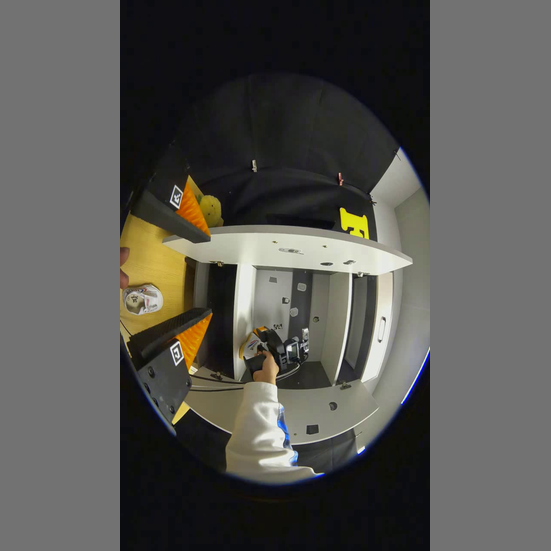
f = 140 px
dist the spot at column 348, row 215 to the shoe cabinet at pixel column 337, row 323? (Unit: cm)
around 77.8 centimetres
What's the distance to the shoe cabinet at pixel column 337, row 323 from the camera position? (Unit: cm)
around 50.0 centimetres
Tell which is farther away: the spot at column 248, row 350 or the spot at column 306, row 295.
the spot at column 306, row 295
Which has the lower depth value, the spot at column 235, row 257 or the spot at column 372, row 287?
the spot at column 235, row 257
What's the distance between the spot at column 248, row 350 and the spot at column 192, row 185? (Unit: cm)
around 76.4 centimetres
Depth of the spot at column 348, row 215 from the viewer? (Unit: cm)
around 80.2 centimetres
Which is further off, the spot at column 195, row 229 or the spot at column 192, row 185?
the spot at column 192, row 185
